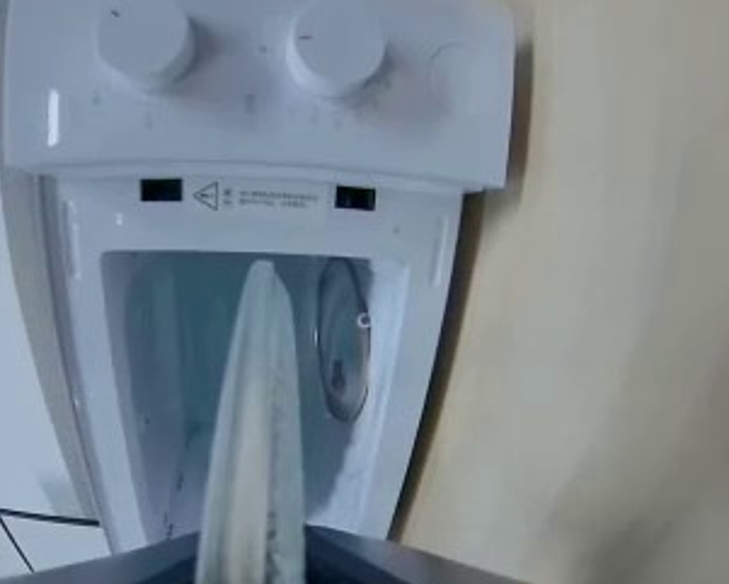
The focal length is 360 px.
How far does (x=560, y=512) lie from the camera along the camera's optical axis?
0.492 feet

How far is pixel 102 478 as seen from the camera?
0.621 feet

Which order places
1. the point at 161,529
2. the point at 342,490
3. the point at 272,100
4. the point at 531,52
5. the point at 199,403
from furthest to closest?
the point at 199,403
the point at 342,490
the point at 161,529
the point at 531,52
the point at 272,100

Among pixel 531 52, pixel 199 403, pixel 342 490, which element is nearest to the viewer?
pixel 531 52

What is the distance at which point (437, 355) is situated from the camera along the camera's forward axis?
271 mm

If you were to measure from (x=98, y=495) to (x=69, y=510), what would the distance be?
123.1 centimetres

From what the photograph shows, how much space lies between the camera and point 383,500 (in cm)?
25.5

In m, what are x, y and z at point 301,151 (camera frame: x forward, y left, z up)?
(0.158, 0.026, 0.062)

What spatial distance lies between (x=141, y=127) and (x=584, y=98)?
0.652 feet

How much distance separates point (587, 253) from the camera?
163 mm

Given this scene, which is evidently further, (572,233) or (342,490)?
(342,490)

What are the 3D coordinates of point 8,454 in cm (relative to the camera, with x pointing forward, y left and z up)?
(74.2, 112.2, -48.6)

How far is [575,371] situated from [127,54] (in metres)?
0.229

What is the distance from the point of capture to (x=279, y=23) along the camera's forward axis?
14.0 cm

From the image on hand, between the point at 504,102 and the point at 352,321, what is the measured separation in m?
0.214

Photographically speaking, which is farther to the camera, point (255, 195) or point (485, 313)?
point (485, 313)

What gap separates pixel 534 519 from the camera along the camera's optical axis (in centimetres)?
16.3

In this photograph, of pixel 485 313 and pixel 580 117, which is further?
pixel 485 313

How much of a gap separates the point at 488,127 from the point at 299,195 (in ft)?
0.332

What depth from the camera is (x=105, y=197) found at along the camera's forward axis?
0.161 m

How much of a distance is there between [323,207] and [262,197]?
33 mm

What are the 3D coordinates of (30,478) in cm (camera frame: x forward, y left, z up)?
(79.0, 109.7, -59.5)

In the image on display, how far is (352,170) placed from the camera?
177 millimetres
